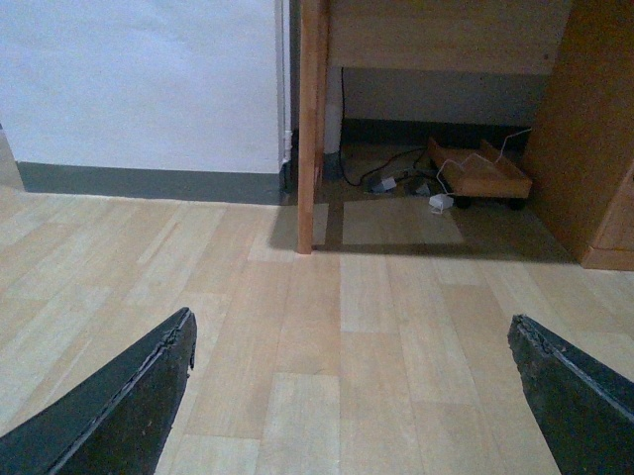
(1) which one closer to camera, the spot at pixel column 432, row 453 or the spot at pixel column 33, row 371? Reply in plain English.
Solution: That's the spot at pixel column 432, row 453.
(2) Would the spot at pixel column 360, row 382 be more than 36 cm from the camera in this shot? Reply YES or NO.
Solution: YES
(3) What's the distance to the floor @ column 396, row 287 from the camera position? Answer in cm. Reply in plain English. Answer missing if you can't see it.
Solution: The camera is 95.8 cm from the floor @ column 396, row 287.
